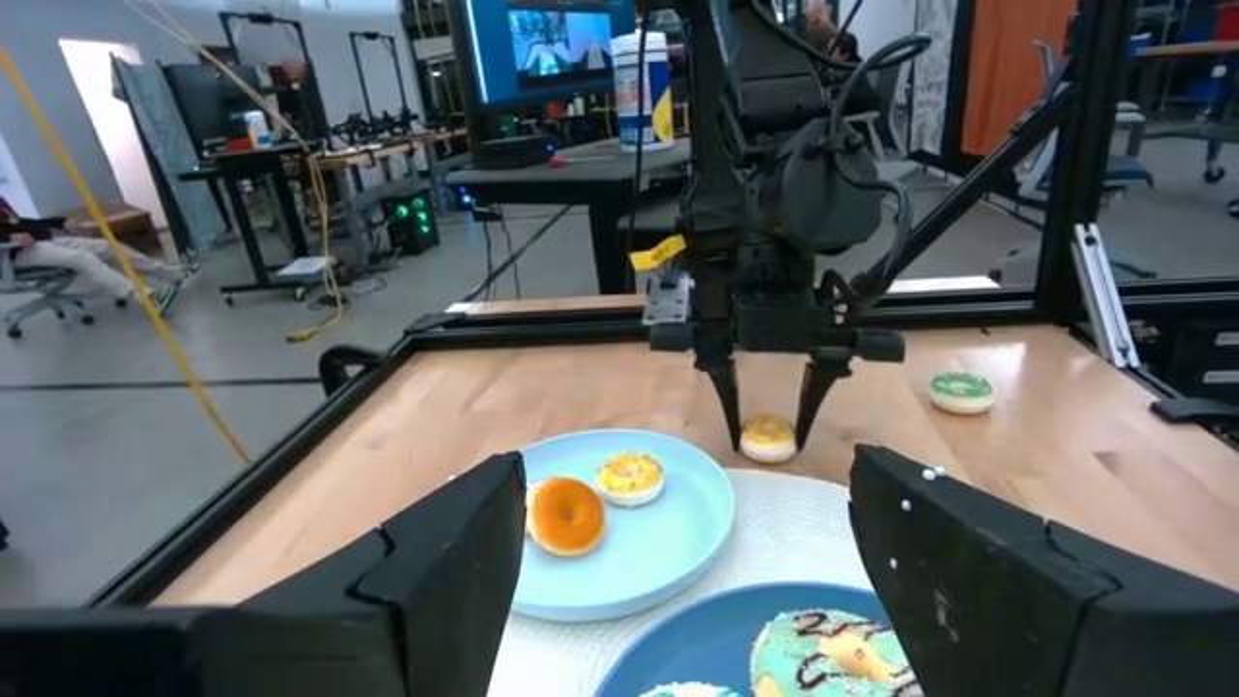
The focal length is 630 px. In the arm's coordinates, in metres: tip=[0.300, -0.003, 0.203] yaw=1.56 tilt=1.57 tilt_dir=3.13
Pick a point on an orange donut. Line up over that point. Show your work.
Orange donut: at (564, 514)
Spot straight below the gripper: below the image
Offset right in the image ≈ -0.064 m
Offset up in the image ≈ 0.242 m
Image right, in the arm's axes = (cos(yaw), sin(yaw)) = (cos(1.56), sin(1.56)) = (0.011, 1.000)
Image up, in the arm's axes = (-sin(yaw), cos(yaw)) = (-1.000, 0.011)
Move = offset right × image right + offset up × image up = -0.064 × (0.011, 1.000) + 0.242 × (-1.000, 0.011) = (-0.243, -0.061) m
New position = tip + move = (0.300, -0.003) + (-0.243, -0.061) = (0.057, -0.064) m
Distance to move = √((-0.243)² + (-0.061)²) = 0.251 m
Lined up to begin with (within 0.02 m)? 0.251 ≥ 0.02, so no
